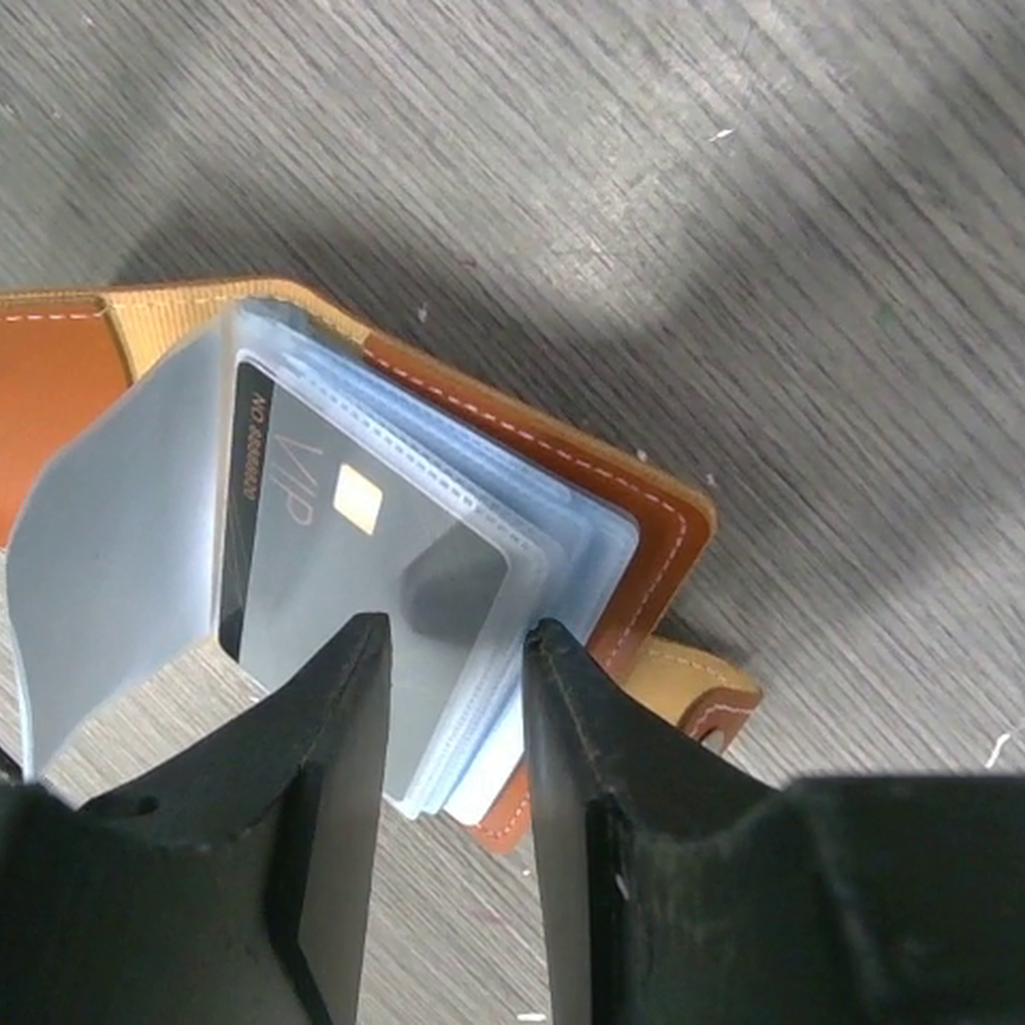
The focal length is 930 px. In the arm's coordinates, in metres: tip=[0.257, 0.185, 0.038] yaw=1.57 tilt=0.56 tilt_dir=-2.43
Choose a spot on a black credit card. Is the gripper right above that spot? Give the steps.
Black credit card: pixel (308, 552)
Going straight down, the gripper lands at: (450, 635)
Error right in the image: about -0.027 m
Error up in the image: about 0.008 m
Image right, in the arm's axes = (cos(yaw), sin(yaw)) = (cos(1.57), sin(1.57)) = (0.001, 1.000)
Image up, in the arm's axes = (-sin(yaw), cos(yaw)) = (-1.000, 0.001)
Move = error right * image right + error up * image up = -0.027 * (0.001, 1.000) + 0.008 * (-1.000, 0.001) = (-0.008, -0.027) m
Goal = tip + move = (0.257, 0.185) + (-0.008, -0.027) = (0.249, 0.158) m
Length of the move = sqrt((-0.008)^2 + (-0.027)^2) = 0.028 m
Lined up (within 0.02 m)? 0.028 >= 0.02, so no
